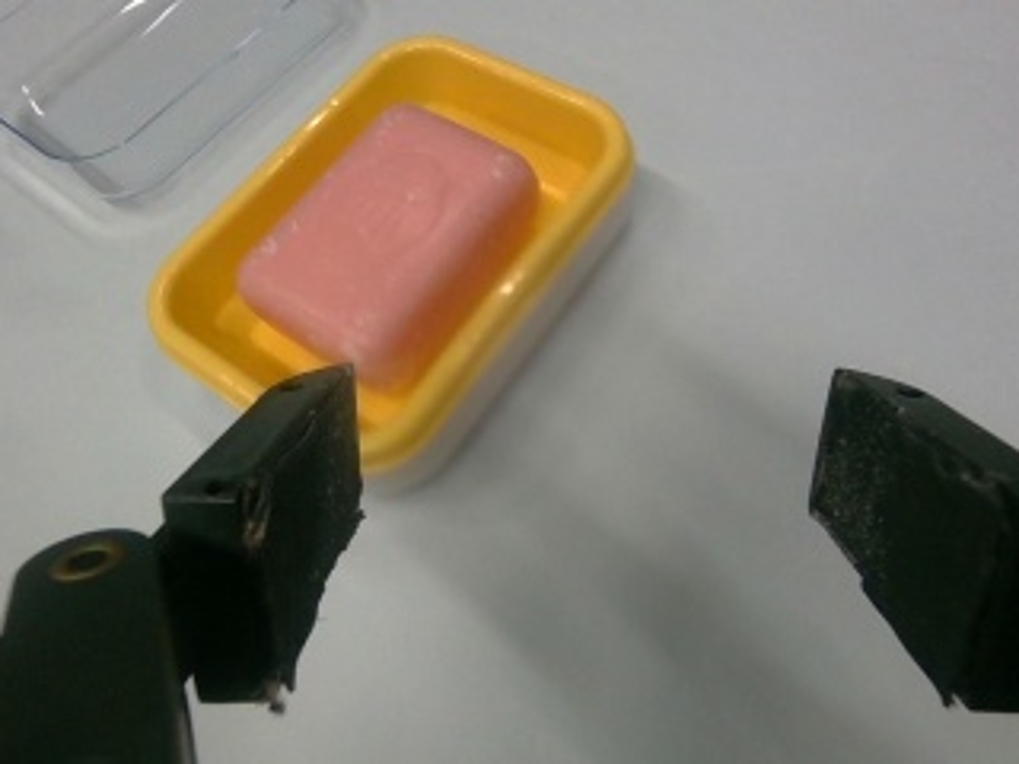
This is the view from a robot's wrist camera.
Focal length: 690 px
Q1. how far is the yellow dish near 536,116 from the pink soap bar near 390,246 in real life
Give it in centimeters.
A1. about 6.8 cm

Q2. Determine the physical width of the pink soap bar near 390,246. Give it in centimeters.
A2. about 7.5 cm

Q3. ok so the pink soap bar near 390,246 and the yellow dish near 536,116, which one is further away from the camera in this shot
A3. the yellow dish

